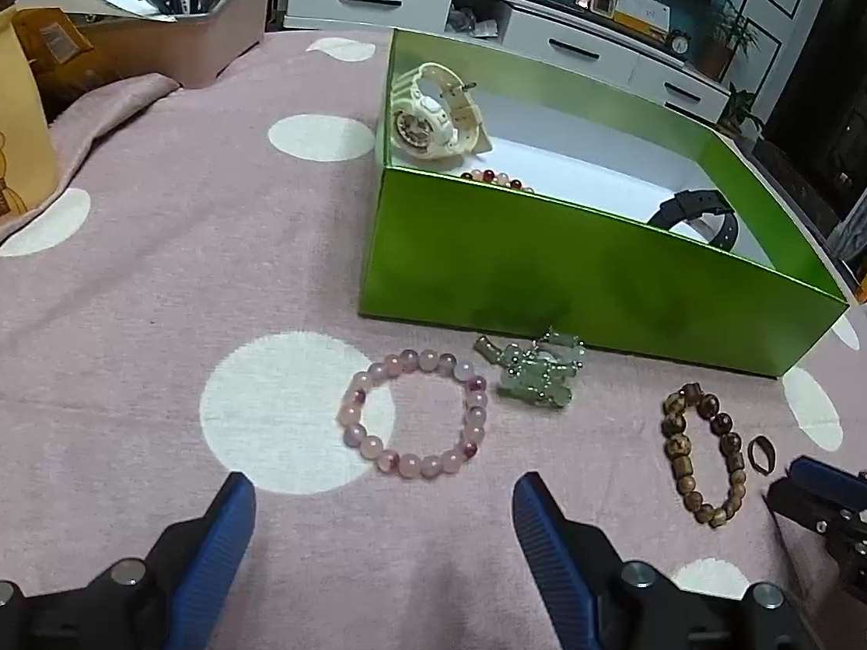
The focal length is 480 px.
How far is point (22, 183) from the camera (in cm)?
19.9
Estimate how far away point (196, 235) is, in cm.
21.9
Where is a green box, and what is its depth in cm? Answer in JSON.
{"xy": [457, 253], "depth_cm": 17.4}
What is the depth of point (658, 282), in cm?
17.6
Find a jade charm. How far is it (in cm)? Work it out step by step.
Pixel: (539, 369)
Opposite edges: (482, 355), (575, 374)
Apparent size = sqrt((575 - 482)**2 + (374 - 355)**2) = 95 px
Physical size ~ 4.1 cm
Depth = focal length * physical size / apparent size = 480 * 4.1 / 95 = 20.7 cm
